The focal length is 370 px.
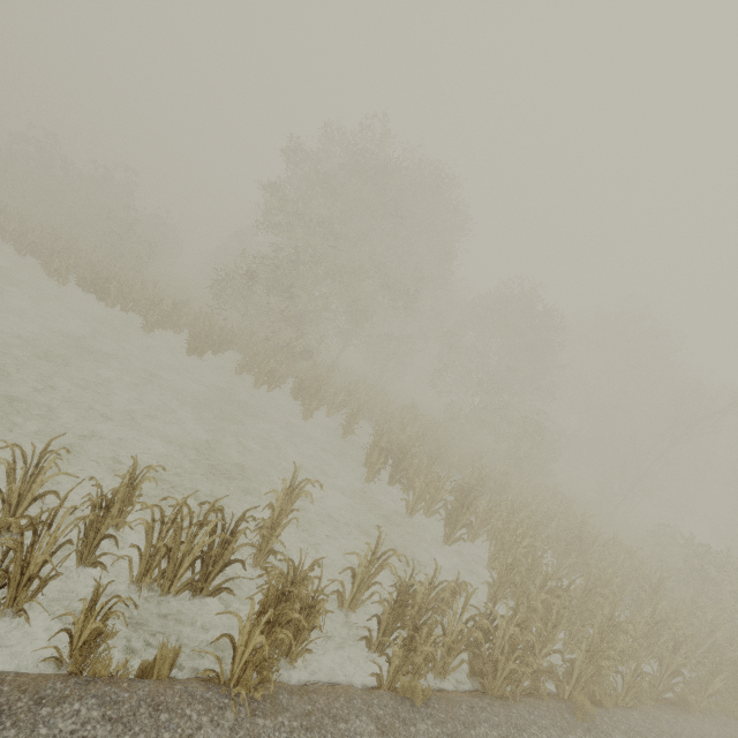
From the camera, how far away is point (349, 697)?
4754 millimetres

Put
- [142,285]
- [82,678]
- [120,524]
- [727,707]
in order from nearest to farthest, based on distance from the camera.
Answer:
[82,678] → [120,524] → [727,707] → [142,285]

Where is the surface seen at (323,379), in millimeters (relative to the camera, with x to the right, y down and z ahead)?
(-2102, 506, 17031)

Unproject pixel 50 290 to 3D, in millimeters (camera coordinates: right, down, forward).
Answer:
(-15040, -3726, 17406)

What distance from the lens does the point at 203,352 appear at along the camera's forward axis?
55.8 ft

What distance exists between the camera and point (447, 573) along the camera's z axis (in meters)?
9.98

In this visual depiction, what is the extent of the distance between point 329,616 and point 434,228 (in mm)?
21550

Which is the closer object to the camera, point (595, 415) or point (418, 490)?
point (418, 490)

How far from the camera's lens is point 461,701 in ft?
17.9

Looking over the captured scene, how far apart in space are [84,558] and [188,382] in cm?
978

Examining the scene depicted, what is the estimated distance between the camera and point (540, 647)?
659 centimetres

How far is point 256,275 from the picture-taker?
1730 centimetres

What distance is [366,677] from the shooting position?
5.95 m

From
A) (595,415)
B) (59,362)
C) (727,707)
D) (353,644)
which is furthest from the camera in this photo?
(595,415)

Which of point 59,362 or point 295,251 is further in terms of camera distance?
point 295,251

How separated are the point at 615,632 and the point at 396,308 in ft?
53.2

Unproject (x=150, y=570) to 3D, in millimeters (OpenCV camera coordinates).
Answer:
(-3197, 2944, 5398)

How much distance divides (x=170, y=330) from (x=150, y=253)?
439 inches

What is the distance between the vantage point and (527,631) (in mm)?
7012

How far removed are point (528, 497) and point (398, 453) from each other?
19.0 feet

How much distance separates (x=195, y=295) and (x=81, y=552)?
29576mm

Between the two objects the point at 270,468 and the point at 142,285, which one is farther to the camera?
the point at 142,285

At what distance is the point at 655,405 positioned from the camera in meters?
30.1
